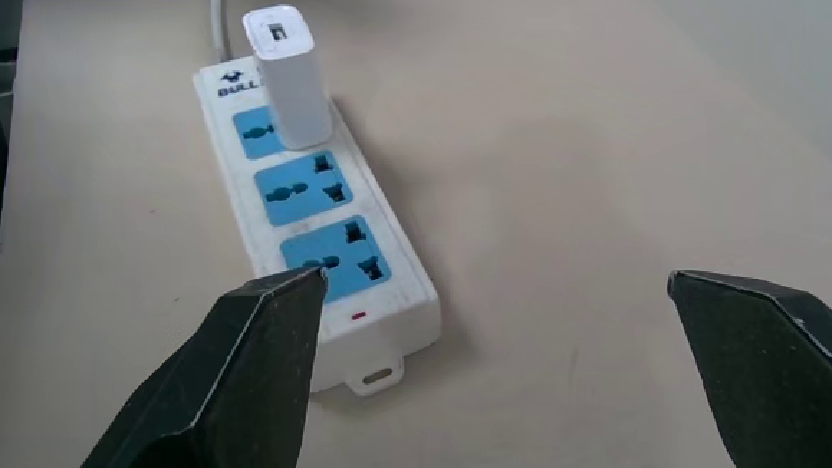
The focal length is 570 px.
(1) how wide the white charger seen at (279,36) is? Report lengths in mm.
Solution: Somewhere near 22mm.
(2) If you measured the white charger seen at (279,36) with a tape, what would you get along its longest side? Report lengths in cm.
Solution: Best guess, 5.7cm.
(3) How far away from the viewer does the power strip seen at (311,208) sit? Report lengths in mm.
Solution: Roughly 219mm from the viewpoint.
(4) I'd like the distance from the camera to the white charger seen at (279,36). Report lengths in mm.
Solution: I'd estimate 218mm.
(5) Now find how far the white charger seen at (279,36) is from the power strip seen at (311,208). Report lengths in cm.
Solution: Estimated: 6.7cm.
